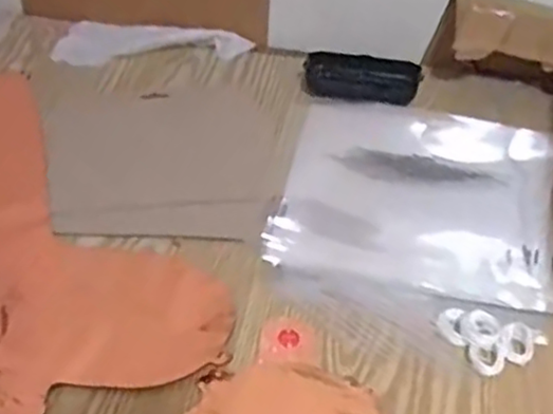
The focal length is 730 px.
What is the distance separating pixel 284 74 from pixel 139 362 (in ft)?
1.24

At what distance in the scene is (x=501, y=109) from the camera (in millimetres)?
740

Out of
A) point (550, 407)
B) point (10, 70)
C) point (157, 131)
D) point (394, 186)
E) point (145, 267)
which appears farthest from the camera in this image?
point (10, 70)

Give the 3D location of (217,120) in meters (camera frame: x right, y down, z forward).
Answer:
(-0.057, -0.082, 0.695)

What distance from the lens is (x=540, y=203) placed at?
24.05 inches

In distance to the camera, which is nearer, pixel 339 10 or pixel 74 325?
pixel 74 325

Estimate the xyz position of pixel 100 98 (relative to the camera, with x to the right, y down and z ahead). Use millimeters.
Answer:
(-179, -110, 732)

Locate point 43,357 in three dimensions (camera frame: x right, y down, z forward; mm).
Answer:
(-158, 102, 482)

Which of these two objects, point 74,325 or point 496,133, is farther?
point 496,133

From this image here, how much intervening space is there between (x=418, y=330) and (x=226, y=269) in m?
0.15

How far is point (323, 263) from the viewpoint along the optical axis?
1.809 ft

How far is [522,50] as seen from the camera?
719 mm

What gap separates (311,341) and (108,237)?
185 millimetres

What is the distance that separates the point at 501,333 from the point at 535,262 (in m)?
0.08

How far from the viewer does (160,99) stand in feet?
2.38

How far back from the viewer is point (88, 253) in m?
0.56

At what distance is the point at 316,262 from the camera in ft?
1.81

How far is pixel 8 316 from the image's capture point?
0.51 metres

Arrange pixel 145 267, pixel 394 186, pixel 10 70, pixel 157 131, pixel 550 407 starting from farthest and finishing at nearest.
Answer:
pixel 10 70, pixel 157 131, pixel 394 186, pixel 145 267, pixel 550 407

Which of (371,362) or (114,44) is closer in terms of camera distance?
(371,362)

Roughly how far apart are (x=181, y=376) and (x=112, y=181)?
209 millimetres

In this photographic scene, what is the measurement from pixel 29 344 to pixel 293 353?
183 mm

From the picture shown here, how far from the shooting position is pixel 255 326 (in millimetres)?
514
